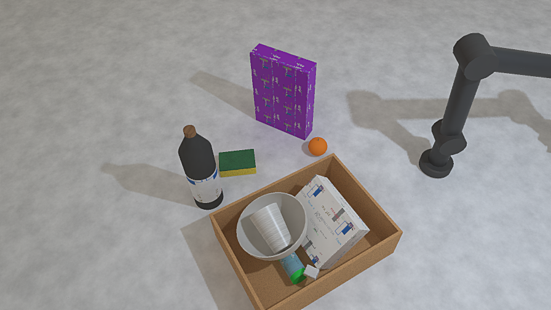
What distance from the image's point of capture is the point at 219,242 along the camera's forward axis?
1.092 metres

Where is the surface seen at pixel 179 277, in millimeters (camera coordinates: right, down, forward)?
(-256, 329, 1056)

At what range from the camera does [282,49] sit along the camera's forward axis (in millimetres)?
1665

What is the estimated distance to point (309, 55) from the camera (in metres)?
1.637

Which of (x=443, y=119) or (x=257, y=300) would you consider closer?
(x=257, y=300)

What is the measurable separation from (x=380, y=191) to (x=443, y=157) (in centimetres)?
21.0

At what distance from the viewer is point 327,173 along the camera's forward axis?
1208 mm

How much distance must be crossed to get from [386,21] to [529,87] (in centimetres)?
64.0

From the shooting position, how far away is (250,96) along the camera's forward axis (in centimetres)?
148.9

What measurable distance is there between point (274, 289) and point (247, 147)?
0.492m

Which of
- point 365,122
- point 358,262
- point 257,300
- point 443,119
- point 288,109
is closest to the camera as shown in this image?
point 257,300

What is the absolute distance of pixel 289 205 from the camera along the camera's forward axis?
1075mm

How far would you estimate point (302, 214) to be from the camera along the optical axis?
41.05 inches

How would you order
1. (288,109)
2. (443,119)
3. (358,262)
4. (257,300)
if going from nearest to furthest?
(257,300)
(358,262)
(443,119)
(288,109)

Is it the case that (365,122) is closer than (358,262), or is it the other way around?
(358,262)

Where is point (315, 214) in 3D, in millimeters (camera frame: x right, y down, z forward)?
(105, 159, 1045)

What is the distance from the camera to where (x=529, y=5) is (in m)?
1.820

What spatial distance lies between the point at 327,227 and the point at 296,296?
0.652 ft

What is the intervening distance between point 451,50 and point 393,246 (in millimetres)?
991

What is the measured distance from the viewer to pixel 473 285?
40.18 inches

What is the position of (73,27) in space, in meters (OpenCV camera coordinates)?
(-0.928, -0.583, 1.811)

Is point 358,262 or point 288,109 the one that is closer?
point 358,262

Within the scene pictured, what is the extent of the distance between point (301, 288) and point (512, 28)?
4.860 ft
